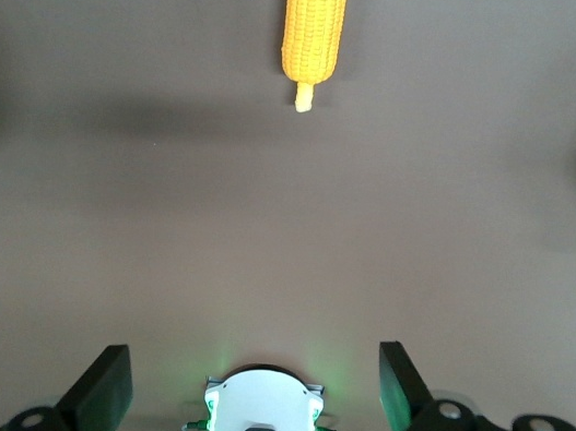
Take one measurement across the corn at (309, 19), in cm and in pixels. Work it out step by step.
True size ≈ 4.6 cm
Opposite edges: (286, 16), (341, 24)
Size in the image = √((341 - 286)² + (24 - 16)²) = 56 px
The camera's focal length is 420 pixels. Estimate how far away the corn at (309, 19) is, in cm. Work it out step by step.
Depth = focal length · true size / size in the image = 420 · 4.6 / 56 = 34.5 cm
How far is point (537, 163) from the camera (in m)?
0.442
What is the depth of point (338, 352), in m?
0.612
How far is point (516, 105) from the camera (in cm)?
41.1
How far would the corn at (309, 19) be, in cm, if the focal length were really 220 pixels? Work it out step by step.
Depth = focal length · true size / size in the image = 220 · 4.6 / 56 = 18.1 cm
